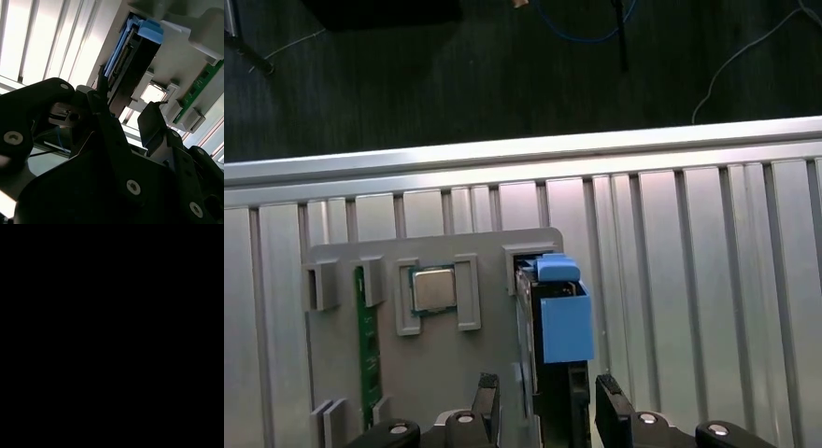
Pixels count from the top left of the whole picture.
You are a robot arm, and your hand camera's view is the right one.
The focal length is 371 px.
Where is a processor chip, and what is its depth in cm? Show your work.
Position in the image: (432, 288)
Edge pixels: (432, 269), (434, 312)
Apparent size = sqrt((434 - 432)^2 + (312 - 269)^2) = 43 px
Physical size ≈ 3.3 cm
Depth = focal length * physical size / apparent size = 371 * 3.3 / 43 = 28.5 cm
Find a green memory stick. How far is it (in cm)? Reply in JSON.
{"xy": [368, 336], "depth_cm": 27.6}
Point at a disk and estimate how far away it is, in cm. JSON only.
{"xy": [559, 322], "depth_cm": 14.8}
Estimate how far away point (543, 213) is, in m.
0.31
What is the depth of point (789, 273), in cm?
31.4
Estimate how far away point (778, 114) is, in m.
1.16
